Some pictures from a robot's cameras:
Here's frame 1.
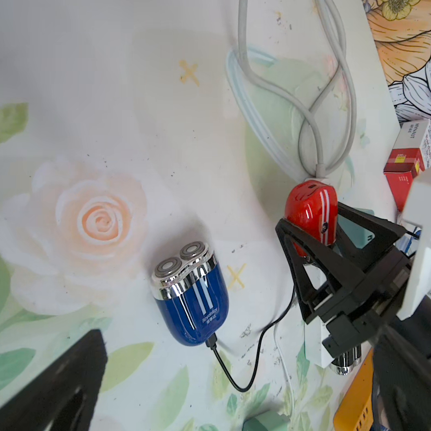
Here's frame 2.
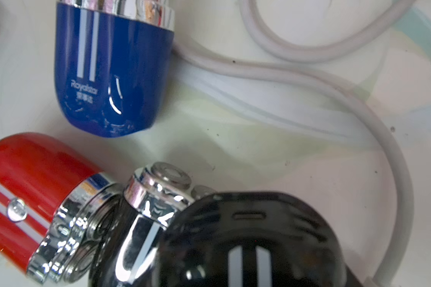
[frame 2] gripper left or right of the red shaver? right
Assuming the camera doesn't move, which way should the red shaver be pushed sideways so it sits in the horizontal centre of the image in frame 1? left
